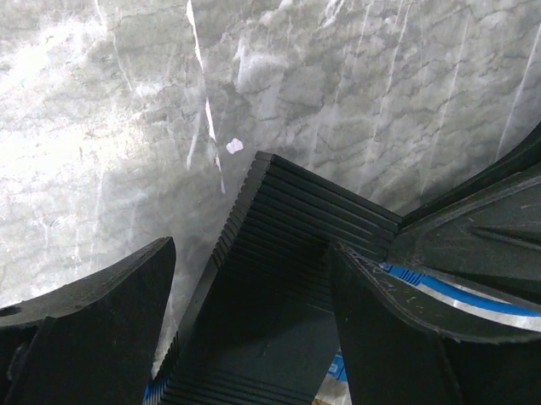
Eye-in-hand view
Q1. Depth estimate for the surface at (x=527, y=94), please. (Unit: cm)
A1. 19.4 centimeters

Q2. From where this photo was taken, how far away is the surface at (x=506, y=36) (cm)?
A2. 18.5 centimeters

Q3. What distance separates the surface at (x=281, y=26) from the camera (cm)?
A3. 15.9 centimeters

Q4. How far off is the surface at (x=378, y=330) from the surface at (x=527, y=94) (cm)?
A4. 17.8 centimeters

